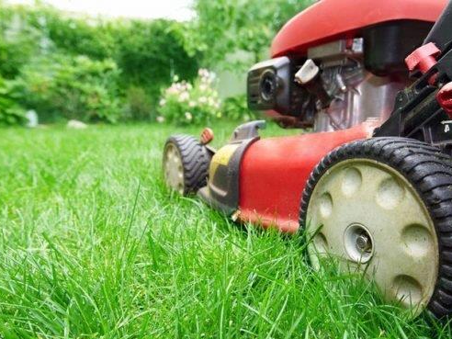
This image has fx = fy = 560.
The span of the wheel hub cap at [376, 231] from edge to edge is 18.3 cm.
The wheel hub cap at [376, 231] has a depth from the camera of 62.9 cm.
